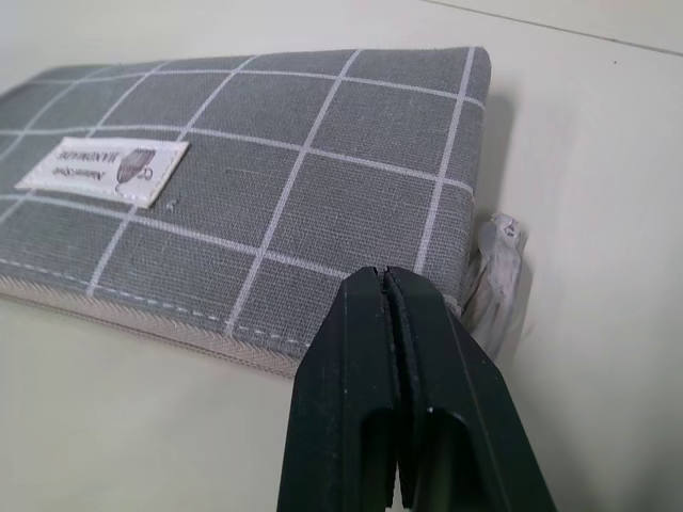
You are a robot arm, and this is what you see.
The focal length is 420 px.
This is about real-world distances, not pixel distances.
dist the spot at (190,369) to the spot at (169,228)	3.8 centimeters
distant one of the spot at (530,336), the spot at (422,89)	the spot at (422,89)
the spot at (95,121) camera depth	15.0 centimeters
lens-to-spot at (327,142) distance	12.3 centimeters
sensor-to-spot at (169,228) distance	11.2 centimeters
the spot at (190,369) distance from lens	11.2 centimeters
sensor-to-spot at (498,353) distance	10.5 centimeters
